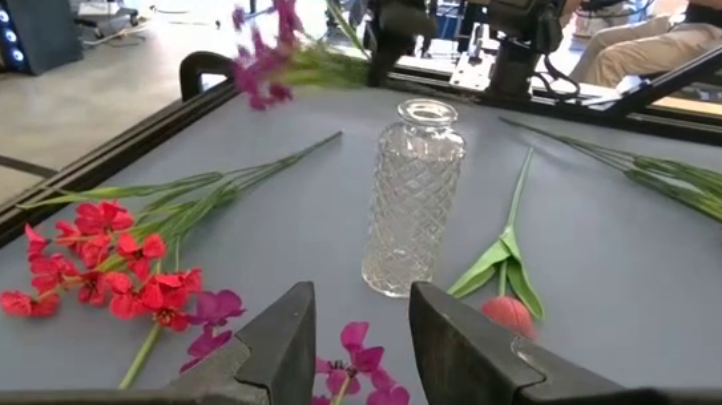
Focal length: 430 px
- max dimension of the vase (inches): 5.4
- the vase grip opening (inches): 2.0
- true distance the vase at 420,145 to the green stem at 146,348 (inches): 8.1
